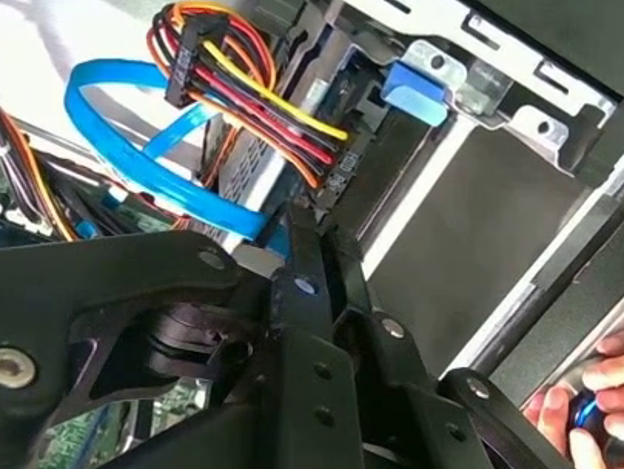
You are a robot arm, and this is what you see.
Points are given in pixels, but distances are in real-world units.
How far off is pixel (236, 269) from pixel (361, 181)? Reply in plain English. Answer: In the real scene, pixel (361, 181) and pixel (236, 269) are separated by 2.7 inches, point to point.
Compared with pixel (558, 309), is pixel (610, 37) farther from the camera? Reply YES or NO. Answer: NO
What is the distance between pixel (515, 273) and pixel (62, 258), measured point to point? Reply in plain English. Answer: Measured in 3D, the distance from pixel (515, 273) to pixel (62, 258) is 5.6 inches.
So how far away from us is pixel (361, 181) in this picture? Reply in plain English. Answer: The camera is separated from pixel (361, 181) by 6.9 inches.
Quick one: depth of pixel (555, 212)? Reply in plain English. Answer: From where the picture was taken, pixel (555, 212) is about 7.4 inches away.
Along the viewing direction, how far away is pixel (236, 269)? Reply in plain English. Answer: Pixel (236, 269) has a depth from the camera of 4.6 inches.
